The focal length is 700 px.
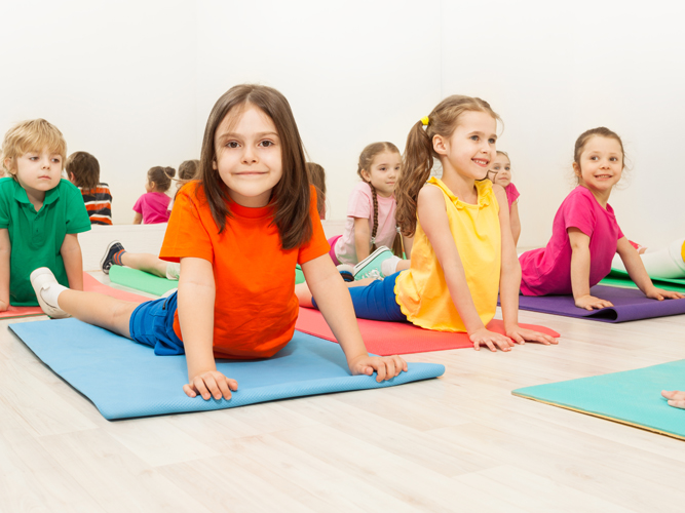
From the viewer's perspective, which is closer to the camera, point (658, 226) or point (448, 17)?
point (658, 226)

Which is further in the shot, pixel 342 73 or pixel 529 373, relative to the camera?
pixel 342 73

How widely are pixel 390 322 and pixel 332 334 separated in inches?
14.8

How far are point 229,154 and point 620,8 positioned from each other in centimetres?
481

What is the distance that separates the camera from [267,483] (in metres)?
1.03

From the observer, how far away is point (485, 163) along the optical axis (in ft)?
7.51

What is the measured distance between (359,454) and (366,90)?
5859 mm

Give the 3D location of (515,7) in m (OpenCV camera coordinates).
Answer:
(1.46, -2.11, 5.98)

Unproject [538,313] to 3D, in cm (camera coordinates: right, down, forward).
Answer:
(80, 23, 288)

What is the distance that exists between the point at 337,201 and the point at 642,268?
13.8 feet

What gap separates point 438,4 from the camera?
21.3 feet

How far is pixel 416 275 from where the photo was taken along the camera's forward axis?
2433mm

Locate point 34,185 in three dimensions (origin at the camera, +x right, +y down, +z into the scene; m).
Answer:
(-1.21, -0.28, 2.68)

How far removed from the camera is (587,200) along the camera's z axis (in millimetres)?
2934

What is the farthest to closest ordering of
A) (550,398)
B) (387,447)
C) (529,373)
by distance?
(529,373) → (550,398) → (387,447)

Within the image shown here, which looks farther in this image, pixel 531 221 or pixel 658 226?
pixel 531 221

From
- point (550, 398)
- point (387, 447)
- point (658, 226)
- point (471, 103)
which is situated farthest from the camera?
point (658, 226)

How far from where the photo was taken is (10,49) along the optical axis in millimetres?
6649

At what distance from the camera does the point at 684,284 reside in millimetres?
3568

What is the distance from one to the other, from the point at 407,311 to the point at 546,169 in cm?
400

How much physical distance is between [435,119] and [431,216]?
1.19 feet

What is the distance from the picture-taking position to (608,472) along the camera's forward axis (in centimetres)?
109

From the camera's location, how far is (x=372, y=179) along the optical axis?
3769mm
